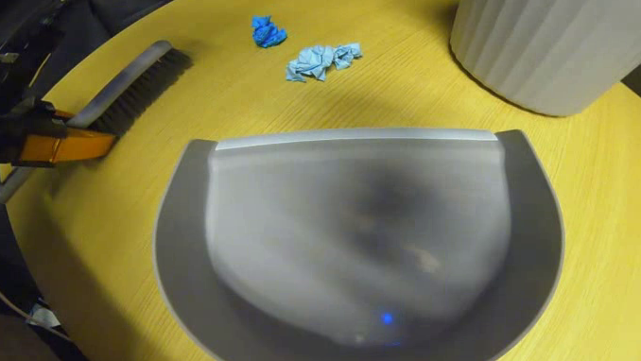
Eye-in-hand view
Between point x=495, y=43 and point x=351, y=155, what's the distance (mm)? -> 170 mm
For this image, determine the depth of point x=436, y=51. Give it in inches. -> 11.2 in
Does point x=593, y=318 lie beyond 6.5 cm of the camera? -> yes
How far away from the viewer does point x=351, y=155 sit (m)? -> 0.173 m
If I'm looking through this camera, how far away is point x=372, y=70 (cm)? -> 27.8 cm
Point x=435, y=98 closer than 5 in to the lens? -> no
